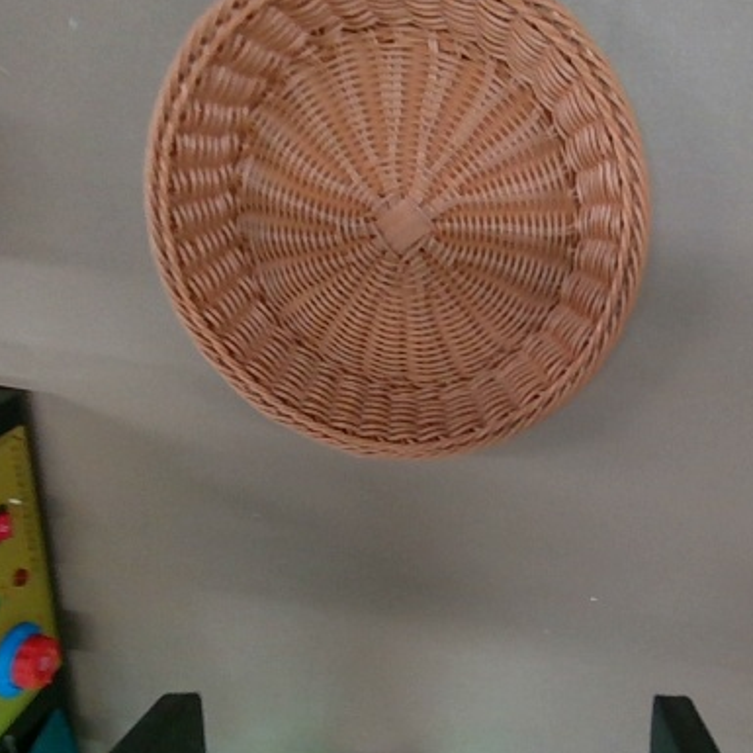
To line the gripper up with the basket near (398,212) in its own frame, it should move 4.4 cm left and 15.6 cm up.
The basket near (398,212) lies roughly 37.8 cm from the fingertips.
